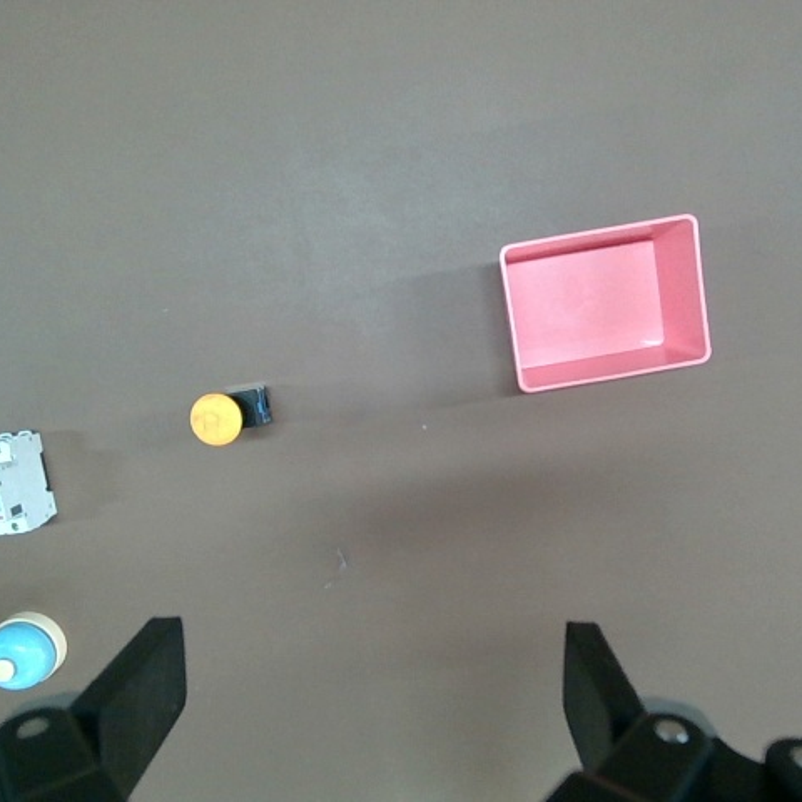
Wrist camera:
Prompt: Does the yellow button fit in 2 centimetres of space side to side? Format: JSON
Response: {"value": false}

